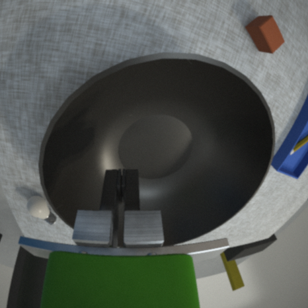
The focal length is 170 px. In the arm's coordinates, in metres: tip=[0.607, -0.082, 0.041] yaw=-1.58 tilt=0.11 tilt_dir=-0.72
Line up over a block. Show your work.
Block: pixel (265, 33)
Going straight down, the gripper lands at: (122, 146)
Offset right in the picture ≈ 0.127 m
Offset up in the picture ≈ 0.125 m
Picture right, in the arm's axes = (cos(yaw), sin(yaw)) = (cos(-1.58), sin(-1.58)) = (-0.009, -1.000)
Picture up, in the arm's axes = (-sin(yaw), cos(yaw)) = (1.000, -0.009)
Move = offset right × picture right + offset up × picture up = 0.127 × (-0.009, -1.000) + 0.125 × (1.000, -0.009) = (0.124, -0.128) m
New position = tip + move = (0.607, -0.082) + (0.124, -0.128) = (0.731, -0.210) m
Distance to move = √(0.124² + (-0.128)²) = 0.178 m
Lined up to begin with (within 0.02 m)? 0.178 ≥ 0.02, so no
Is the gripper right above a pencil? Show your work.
Pencil: pixel (303, 141)
Going straight down, the gripper lands at: (122, 146)
Offset right in the picture ≈ 0.292 m
Offset up in the picture ≈ 0.004 m
Picture right, in the arm's axes = (cos(yaw), sin(yaw)) = (cos(-1.58), sin(-1.58)) = (-0.009, -1.000)
Picture up, in the arm's axes = (-sin(yaw), cos(yaw)) = (1.000, -0.009)
Move = offset right × picture right + offset up × picture up = 0.292 × (-0.009, -1.000) + 0.004 × (1.000, -0.009) = (0.001, -0.292) m
New position = tip + move = (0.607, -0.082) + (0.001, -0.292) = (0.608, -0.374) m
Distance to move = √(0.001² + (-0.292)²) = 0.292 m
Lined up (within 0.02 m)? 0.292 ≥ 0.02, so no
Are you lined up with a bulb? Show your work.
Bulb: pixel (40, 209)
Going straight down, the gripper lands at: (122, 146)
Offset right in the picture ≈ -0.115 m
Offset up in the picture ≈ -0.075 m
Picture right, in the arm's axes = (cos(yaw), sin(yaw)) = (cos(-1.58), sin(-1.58)) = (-0.009, -1.000)
Picture up, in the arm's axes = (-sin(yaw), cos(yaw)) = (1.000, -0.009)
Move = offset right × picture right + offset up × picture up = -0.115 × (-0.009, -1.000) + (-0.075) × (1.000, -0.009) = (-0.074, 0.116) m
New position = tip + move = (0.607, -0.082) + (-0.074, 0.116) = (0.533, 0.034) m
Distance to move = √((-0.074)² + 0.116²) = 0.138 m
Lined up (within 0.02 m)? 0.138 ≥ 0.02, so no
